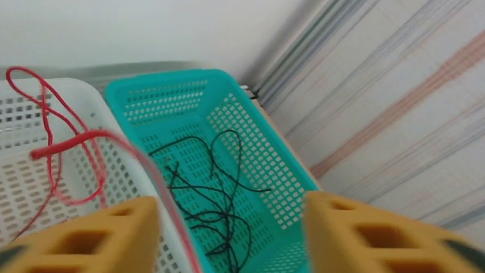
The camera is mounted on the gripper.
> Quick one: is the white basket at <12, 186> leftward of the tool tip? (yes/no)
yes
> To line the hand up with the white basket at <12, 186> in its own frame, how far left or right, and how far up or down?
261mm to the left / 192mm down.
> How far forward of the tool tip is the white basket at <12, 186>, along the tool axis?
213mm.
